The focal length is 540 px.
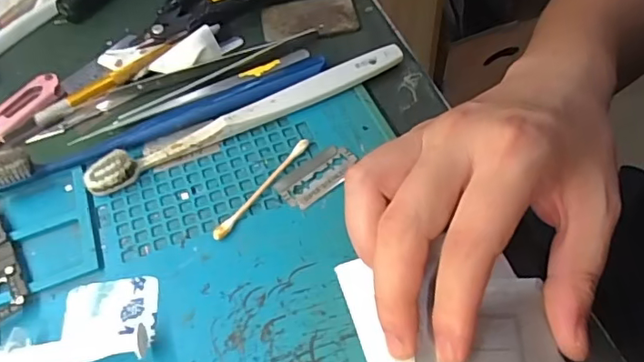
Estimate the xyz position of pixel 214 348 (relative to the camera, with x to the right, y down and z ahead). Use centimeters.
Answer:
(-4.5, 7.1, 22.6)

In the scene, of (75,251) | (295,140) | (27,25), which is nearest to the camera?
(75,251)

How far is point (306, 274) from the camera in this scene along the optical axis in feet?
0.80

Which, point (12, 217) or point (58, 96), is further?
point (58, 96)

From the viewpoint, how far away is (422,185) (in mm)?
206

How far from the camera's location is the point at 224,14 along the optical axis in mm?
336

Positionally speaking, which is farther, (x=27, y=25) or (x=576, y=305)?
(x=27, y=25)

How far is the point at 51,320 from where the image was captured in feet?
0.78

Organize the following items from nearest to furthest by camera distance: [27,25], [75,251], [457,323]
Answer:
[457,323] → [75,251] → [27,25]

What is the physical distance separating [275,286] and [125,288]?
2.69 inches

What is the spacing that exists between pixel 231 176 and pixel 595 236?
0.17 metres

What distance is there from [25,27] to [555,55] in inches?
12.79

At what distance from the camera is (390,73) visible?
0.31 m

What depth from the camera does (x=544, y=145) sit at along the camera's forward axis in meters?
0.20

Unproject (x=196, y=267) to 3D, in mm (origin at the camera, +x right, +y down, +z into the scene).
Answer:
(-58, 40, 248)

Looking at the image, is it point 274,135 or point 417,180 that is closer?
point 417,180

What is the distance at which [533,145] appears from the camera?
199 millimetres

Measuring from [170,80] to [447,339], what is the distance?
0.696ft

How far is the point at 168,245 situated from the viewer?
10.12 inches

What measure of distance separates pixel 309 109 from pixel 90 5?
0.18 m

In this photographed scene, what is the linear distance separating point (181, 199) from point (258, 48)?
0.11m

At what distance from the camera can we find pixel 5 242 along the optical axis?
0.837ft

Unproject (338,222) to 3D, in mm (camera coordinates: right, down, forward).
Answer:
(8, 20, 257)
